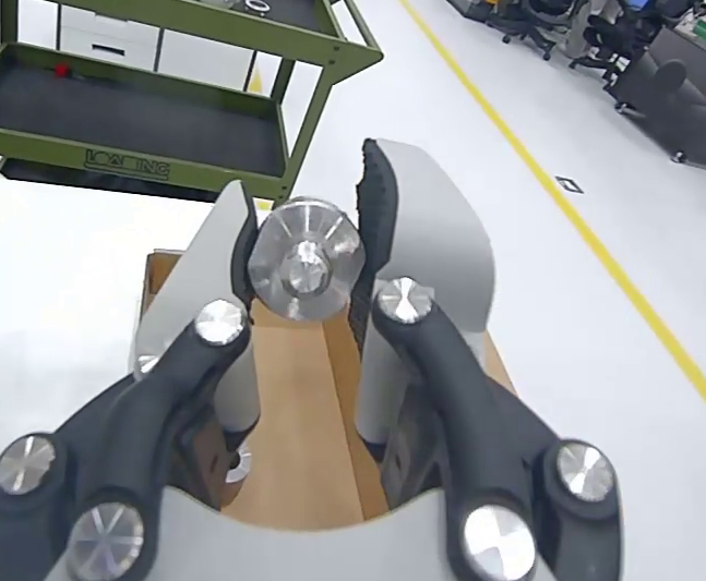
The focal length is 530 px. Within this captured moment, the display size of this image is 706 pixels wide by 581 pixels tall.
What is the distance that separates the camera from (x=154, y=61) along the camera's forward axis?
1727 millimetres

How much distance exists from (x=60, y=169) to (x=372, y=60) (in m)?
0.638

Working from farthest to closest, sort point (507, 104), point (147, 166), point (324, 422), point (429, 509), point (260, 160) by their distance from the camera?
point (507, 104)
point (260, 160)
point (147, 166)
point (324, 422)
point (429, 509)

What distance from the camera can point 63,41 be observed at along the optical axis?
63.31 inches

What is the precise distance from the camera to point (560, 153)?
2805 millimetres

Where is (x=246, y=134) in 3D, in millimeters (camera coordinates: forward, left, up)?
(1174, 256, 361)

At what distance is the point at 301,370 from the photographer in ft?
1.939

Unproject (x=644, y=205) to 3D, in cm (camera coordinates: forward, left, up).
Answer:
(273.8, -152.3, 43.9)

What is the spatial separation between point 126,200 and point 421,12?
150.38 inches

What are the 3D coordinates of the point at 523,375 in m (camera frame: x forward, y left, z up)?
(1.579, -0.479, -0.238)

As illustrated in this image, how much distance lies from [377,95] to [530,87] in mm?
1537

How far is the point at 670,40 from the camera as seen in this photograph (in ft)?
11.731

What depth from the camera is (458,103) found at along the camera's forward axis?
2.791m

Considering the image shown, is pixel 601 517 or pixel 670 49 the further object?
pixel 670 49

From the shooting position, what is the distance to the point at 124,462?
70 millimetres

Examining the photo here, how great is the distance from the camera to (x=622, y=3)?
13.389 feet

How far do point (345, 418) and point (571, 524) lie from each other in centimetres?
50.3

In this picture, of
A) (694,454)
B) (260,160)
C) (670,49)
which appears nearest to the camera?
(260,160)

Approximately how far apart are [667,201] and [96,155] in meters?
2.999

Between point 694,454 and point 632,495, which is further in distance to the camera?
point 694,454

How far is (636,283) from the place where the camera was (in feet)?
7.066

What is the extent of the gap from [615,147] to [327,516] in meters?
3.375
